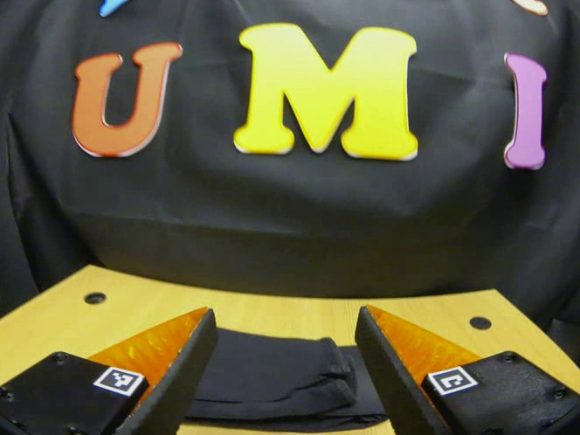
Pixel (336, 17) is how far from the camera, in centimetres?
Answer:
36
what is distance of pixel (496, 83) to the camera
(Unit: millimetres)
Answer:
328
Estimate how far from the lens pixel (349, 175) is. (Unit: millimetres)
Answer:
439
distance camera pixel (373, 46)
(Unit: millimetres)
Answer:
368
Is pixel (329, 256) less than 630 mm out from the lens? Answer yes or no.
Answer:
Yes.
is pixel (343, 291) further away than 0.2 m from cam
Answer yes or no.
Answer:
Yes.
